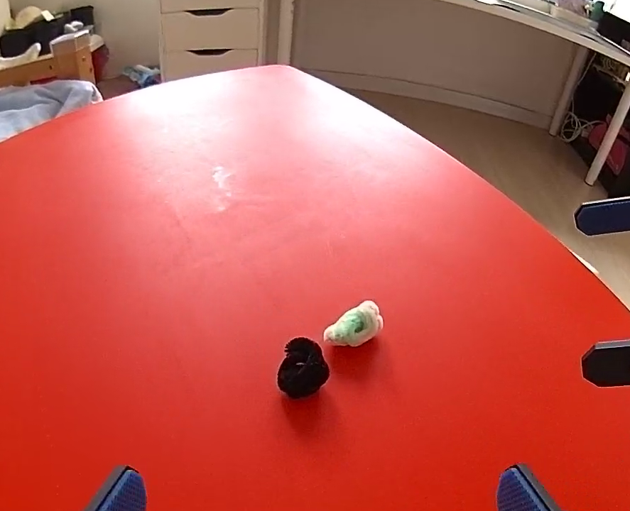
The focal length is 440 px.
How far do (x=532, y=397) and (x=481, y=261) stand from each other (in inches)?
5.02

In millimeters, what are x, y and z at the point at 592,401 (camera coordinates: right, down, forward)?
(190, 89, 242)

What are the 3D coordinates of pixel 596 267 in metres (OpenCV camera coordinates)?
(0.866, -0.005, 1.159)

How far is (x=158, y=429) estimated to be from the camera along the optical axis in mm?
213

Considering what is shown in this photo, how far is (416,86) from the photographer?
1897mm

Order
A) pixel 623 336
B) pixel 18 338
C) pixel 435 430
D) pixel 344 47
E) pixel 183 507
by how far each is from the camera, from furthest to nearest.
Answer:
pixel 344 47 > pixel 623 336 > pixel 18 338 > pixel 435 430 > pixel 183 507

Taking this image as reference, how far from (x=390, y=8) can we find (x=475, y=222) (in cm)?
167.6

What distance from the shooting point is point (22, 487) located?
17.5cm

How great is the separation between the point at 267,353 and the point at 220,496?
0.303 feet

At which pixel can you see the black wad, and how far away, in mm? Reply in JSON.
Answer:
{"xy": [302, 367], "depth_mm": 230}

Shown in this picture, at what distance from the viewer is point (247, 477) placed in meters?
0.197

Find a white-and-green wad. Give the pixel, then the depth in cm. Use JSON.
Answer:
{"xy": [354, 324], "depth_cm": 25.6}

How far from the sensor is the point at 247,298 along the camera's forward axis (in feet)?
0.950

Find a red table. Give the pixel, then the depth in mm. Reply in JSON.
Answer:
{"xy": [189, 240], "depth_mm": 332}

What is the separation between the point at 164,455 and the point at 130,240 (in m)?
0.188

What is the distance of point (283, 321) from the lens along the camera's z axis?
27.6 cm

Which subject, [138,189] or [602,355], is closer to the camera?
[602,355]

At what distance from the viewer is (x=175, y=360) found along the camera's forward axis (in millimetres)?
248

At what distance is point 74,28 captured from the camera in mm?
1525

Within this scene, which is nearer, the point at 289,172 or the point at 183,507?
the point at 183,507
